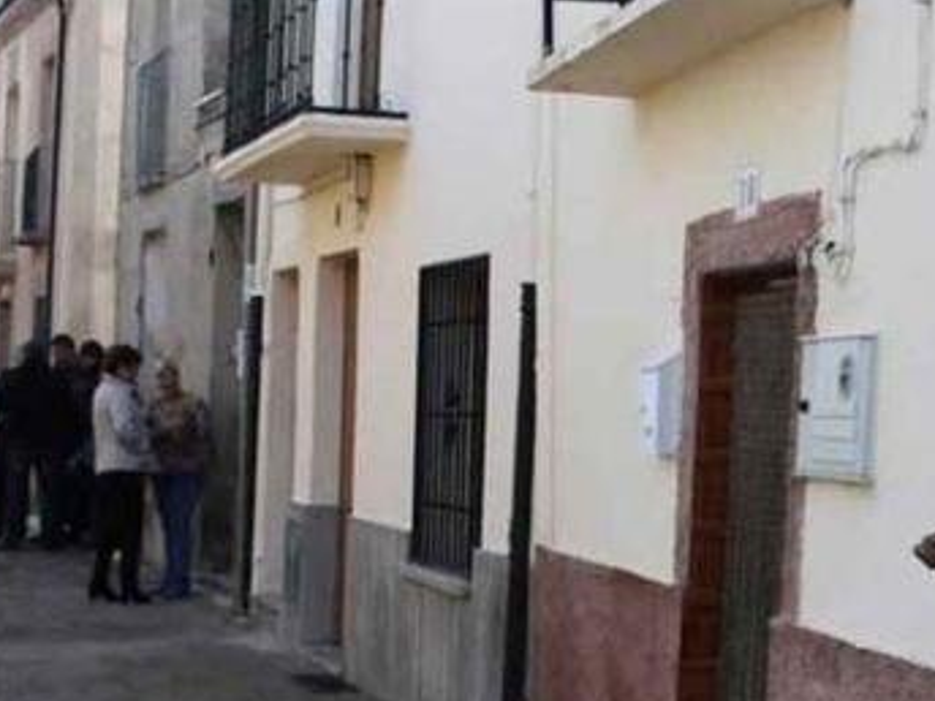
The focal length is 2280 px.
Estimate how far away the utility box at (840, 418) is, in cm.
563.7
